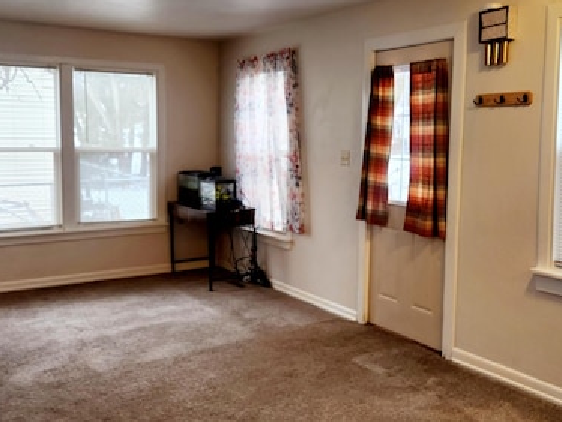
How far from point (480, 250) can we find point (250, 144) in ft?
9.06

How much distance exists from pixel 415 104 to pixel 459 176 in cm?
59

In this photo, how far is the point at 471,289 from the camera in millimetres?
3573

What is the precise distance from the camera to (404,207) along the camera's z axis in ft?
13.3

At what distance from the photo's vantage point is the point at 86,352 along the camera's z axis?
4.02 metres

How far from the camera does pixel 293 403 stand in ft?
10.5

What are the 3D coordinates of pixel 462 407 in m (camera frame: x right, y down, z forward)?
(0.95, 1.03, 3.09)

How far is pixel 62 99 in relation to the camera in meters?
5.58

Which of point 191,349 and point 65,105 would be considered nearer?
point 191,349

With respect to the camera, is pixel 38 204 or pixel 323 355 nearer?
pixel 323 355

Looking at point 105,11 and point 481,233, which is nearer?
point 481,233

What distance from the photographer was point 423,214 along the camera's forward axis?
12.5ft

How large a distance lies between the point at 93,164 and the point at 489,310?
13.0 ft

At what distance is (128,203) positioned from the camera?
19.9 feet

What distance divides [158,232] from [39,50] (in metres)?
2.01

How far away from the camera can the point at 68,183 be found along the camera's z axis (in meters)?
5.69

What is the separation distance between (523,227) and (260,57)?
3108 millimetres

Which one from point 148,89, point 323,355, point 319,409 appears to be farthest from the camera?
point 148,89

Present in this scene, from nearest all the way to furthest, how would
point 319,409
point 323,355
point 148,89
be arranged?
point 319,409, point 323,355, point 148,89

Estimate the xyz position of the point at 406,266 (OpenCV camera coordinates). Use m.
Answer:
(0.87, 0.38, 4.10)

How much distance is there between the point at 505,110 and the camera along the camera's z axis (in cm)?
328

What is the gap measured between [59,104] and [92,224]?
115 cm

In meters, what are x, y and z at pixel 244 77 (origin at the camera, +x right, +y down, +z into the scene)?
(-0.34, -1.28, 5.70)
